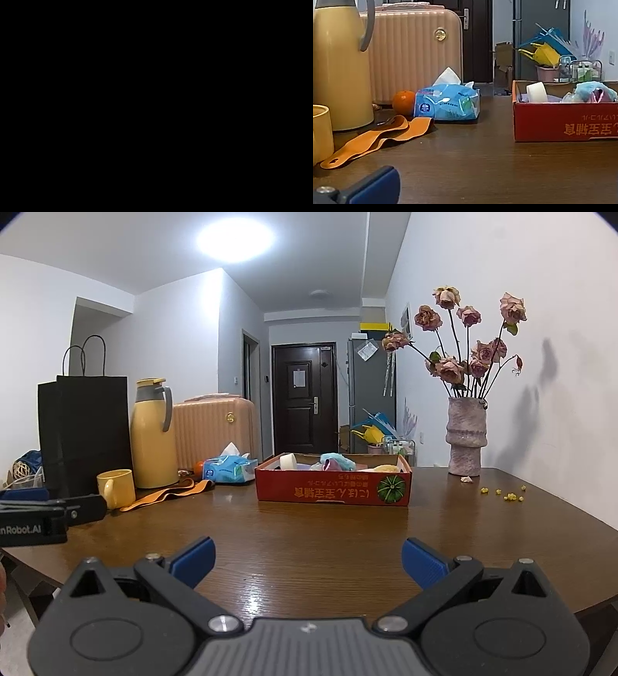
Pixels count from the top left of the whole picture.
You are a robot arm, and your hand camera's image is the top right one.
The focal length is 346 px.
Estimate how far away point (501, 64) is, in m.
4.64
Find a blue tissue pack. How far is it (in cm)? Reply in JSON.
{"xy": [448, 102], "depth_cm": 69.7}
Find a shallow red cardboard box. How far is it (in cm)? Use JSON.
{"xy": [600, 129], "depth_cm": 58.5}
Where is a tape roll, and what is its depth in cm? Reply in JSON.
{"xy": [537, 93], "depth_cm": 65.8}
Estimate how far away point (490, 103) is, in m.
0.87
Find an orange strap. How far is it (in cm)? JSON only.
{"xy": [372, 136], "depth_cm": 57.1}
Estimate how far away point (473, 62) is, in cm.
514.2
